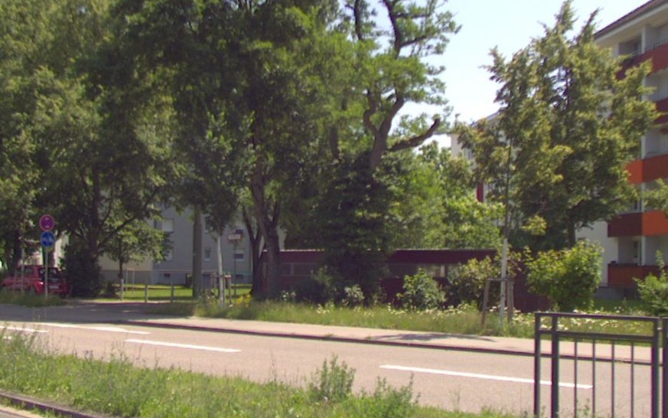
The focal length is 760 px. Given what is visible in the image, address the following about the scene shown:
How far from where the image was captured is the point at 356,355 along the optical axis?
13090 millimetres

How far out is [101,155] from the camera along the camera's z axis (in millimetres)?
31455

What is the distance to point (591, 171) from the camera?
28889 millimetres

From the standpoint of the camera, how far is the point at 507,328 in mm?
16996

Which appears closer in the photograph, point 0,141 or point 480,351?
point 480,351

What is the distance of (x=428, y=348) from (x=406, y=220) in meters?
22.0

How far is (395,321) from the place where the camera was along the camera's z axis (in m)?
18.7

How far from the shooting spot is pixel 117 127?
29.4 m

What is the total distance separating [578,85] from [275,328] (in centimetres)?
1644

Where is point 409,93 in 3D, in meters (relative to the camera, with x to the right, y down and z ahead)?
(2.27, -3.42, 23.97)

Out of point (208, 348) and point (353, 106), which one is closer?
point (208, 348)

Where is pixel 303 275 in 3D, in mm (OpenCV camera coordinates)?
(-1312, 2729, 31842)

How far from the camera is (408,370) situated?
1074 centimetres

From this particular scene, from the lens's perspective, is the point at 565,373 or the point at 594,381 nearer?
the point at 594,381

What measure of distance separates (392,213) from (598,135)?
25.4 ft

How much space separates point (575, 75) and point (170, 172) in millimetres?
18195

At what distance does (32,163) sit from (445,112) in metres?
18.2

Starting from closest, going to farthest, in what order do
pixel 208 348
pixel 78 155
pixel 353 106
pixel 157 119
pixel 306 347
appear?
pixel 208 348 < pixel 306 347 < pixel 353 106 < pixel 78 155 < pixel 157 119

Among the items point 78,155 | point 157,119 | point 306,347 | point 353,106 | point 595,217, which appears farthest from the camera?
point 157,119

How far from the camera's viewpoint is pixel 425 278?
79.3 ft

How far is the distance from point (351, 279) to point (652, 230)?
1971 cm

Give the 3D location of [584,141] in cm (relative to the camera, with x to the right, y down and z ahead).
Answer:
(896, -234, 2862)

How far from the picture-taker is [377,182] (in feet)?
87.7
